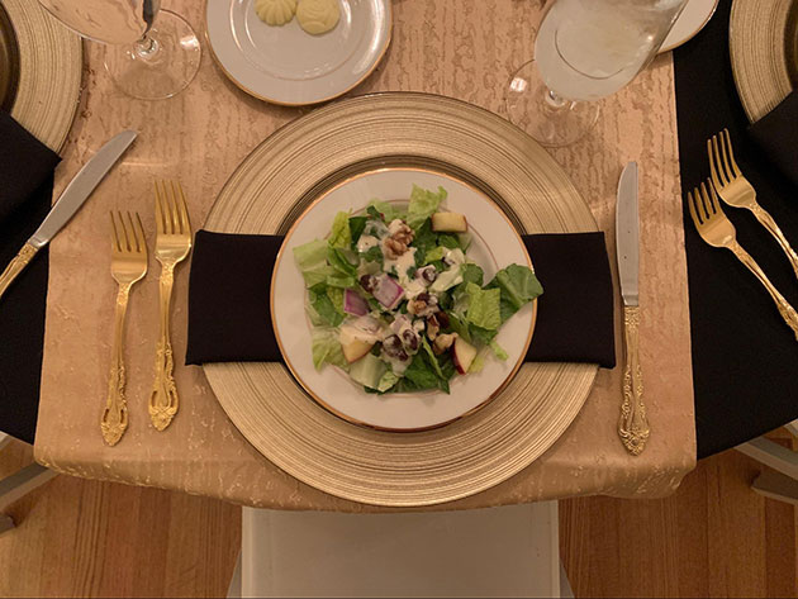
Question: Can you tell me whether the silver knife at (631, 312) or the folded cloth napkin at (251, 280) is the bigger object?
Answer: The folded cloth napkin.

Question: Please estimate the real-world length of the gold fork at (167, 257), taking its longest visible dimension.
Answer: 20.1cm.

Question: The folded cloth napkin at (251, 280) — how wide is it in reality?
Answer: 9.6cm.

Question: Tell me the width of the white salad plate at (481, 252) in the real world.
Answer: 20.1cm.

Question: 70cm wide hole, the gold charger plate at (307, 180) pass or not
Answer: Yes.

